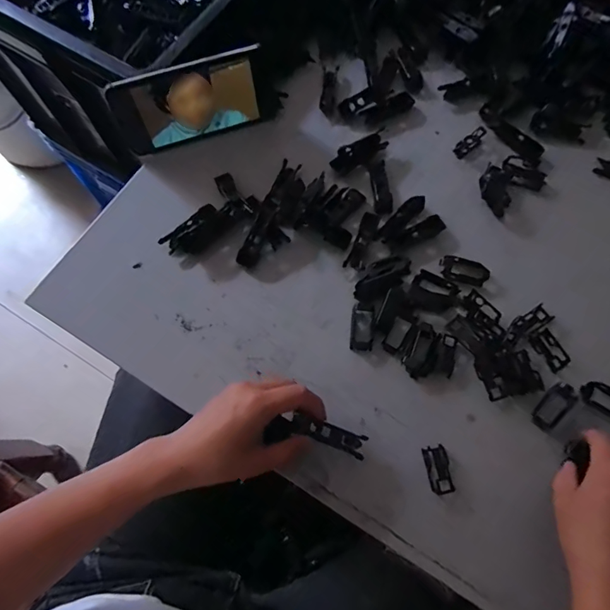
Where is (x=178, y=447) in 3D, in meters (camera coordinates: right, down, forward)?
(-0.096, 0.108, 0.331)

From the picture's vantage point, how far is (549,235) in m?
0.465

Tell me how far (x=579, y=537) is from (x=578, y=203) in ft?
1.111

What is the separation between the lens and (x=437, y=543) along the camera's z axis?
0.380 meters

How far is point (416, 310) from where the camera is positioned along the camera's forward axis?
0.436 m

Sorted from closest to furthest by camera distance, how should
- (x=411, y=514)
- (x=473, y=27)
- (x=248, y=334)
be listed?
(x=411, y=514) → (x=248, y=334) → (x=473, y=27)

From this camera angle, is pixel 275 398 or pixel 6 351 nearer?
pixel 275 398

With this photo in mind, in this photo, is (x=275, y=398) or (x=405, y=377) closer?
(x=275, y=398)

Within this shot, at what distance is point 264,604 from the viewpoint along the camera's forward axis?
50.1 centimetres

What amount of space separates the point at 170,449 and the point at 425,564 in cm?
24.1

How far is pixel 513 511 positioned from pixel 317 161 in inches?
15.49

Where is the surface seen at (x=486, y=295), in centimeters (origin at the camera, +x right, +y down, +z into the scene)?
(18.2, -1.0, 43.8)

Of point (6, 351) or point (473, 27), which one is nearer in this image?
point (473, 27)

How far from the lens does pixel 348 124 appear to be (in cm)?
51.2

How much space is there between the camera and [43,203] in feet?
3.864

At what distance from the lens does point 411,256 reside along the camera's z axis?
0.455 meters

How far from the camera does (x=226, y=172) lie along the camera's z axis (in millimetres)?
484

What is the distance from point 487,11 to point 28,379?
108.7 cm

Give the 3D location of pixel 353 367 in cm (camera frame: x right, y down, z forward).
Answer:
(4.7, 6.1, 42.2)

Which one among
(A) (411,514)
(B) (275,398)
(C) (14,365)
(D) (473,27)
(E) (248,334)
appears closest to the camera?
(B) (275,398)

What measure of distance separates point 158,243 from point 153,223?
0.022 m

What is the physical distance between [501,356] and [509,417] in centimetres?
5.7

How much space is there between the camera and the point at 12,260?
1.126 m
